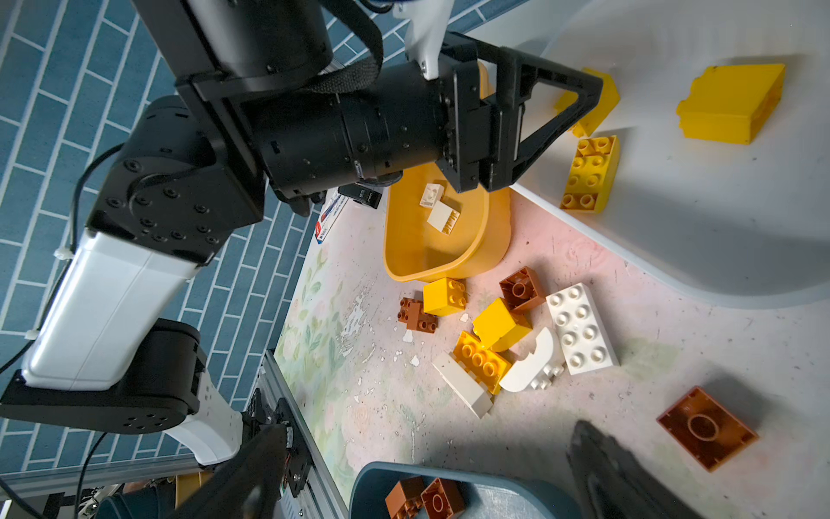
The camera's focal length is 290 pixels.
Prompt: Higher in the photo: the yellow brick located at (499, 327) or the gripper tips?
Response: The yellow brick located at (499, 327) is higher in the photo.

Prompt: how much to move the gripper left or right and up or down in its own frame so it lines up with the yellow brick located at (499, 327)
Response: Move the gripper 7.5 cm right and 7.8 cm down.

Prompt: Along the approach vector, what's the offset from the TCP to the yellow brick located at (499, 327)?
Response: About 15.8 cm along the axis.

